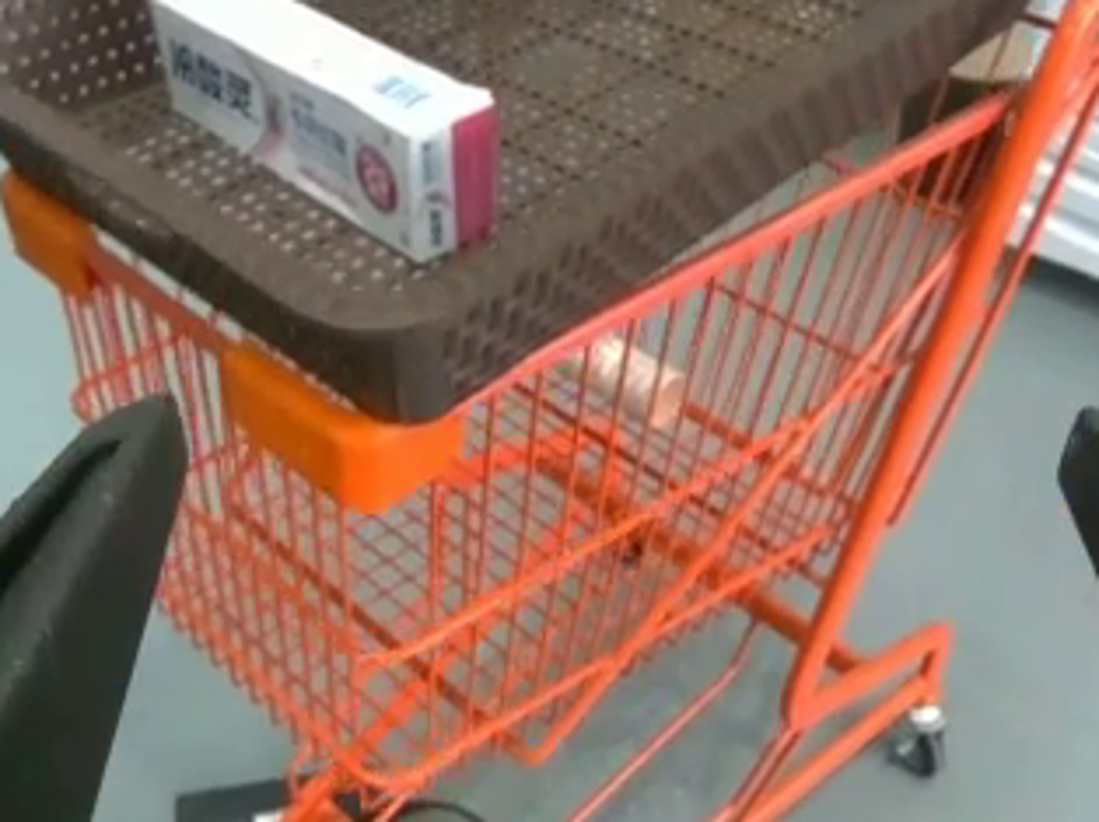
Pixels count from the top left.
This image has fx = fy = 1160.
Question: open gripper how much for the white box (centimetres)? Reply in plain English.
Answer: I'd put it at 6.9 cm.

Question: What's the depth to the white box (centimetres)? Reply in plain English.
Answer: Maybe 43.2 cm.

Question: How far would I have to move to get from the white box to the basket in a straight line (centimetres)? Reply in plain English.
Answer: roughly 13.1 cm

Question: What distance is the basket from the camera at (centimetres)? Reply in plain English.
Answer: The basket sits about 39.7 cm away.

